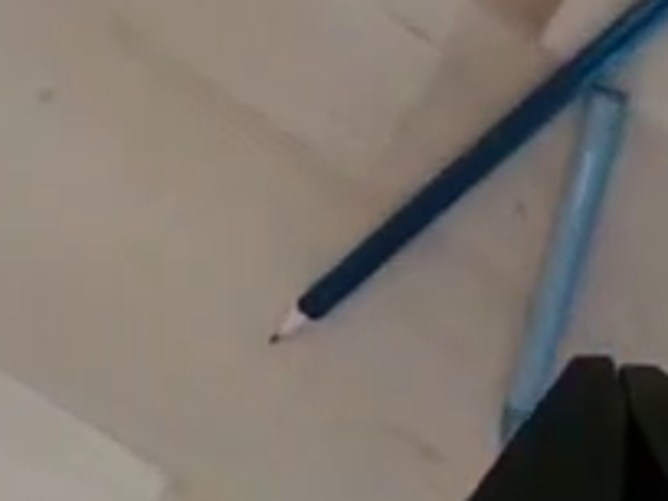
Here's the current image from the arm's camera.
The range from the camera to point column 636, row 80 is 21.0 centimetres.
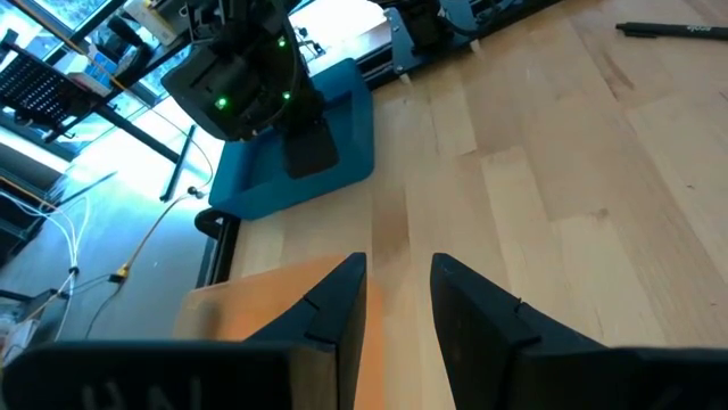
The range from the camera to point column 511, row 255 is 34.2 centimetres.
